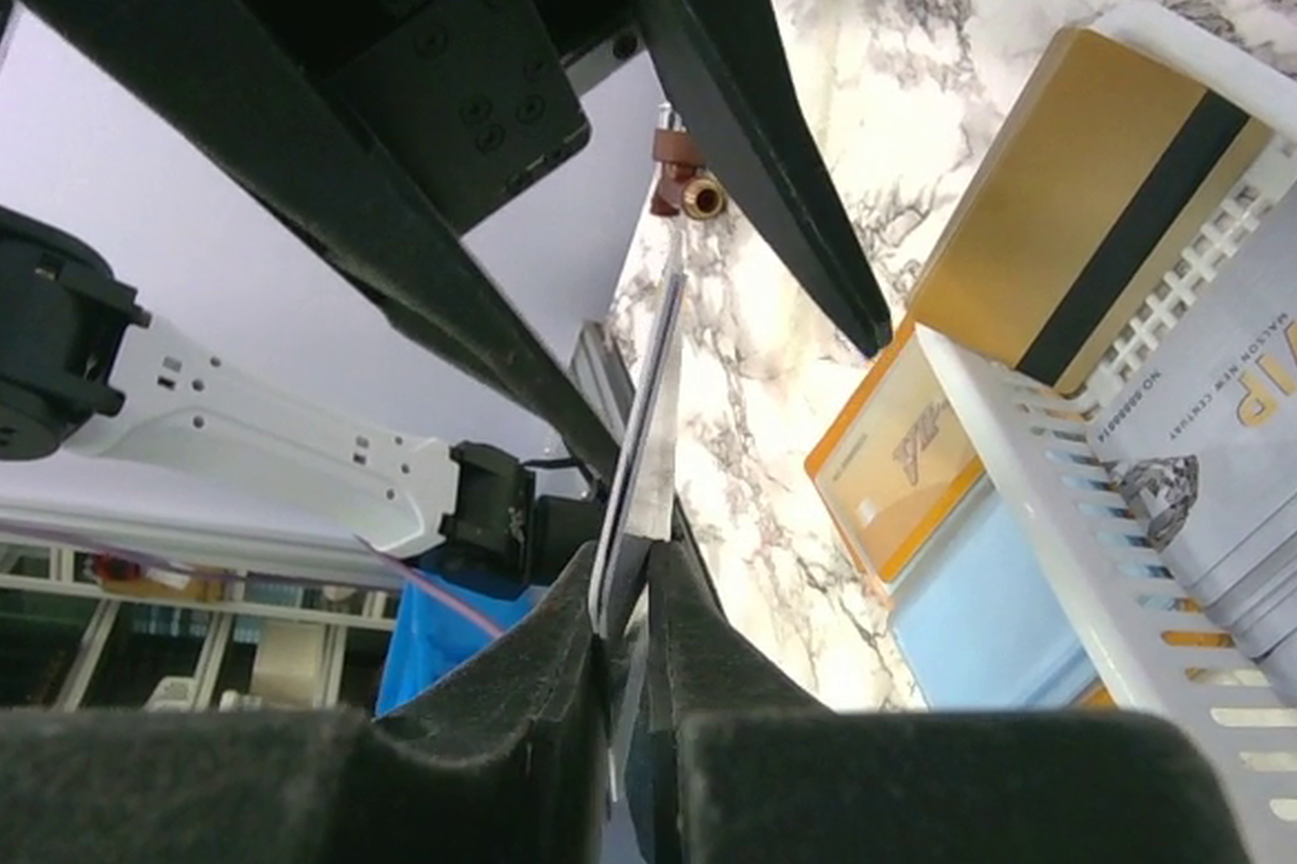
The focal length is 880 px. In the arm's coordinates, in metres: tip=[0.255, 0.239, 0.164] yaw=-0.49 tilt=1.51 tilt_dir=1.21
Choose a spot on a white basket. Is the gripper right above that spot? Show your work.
White basket: at (1293, 765)
Going straight down, the gripper lands at: (1119, 639)
Offset right in the image ≈ 0.012 m
Offset up in the image ≈ -0.027 m
Image right, in the arm's axes = (cos(yaw), sin(yaw)) = (cos(-0.49), sin(-0.49)) = (0.882, -0.471)
Image up, in the arm's axes = (-sin(yaw), cos(yaw)) = (0.471, 0.882)
Move = offset right × image right + offset up × image up = 0.012 × (0.882, -0.471) + (-0.027) × (0.471, 0.882) = (-0.002, -0.029) m
New position = tip + move = (0.255, 0.239) + (-0.002, -0.029) = (0.253, 0.210) m
Length of the move = √((-0.002)² + (-0.029)²) = 0.029 m
Lined up (within 0.02 m)? 0.029 ≥ 0.02, so no
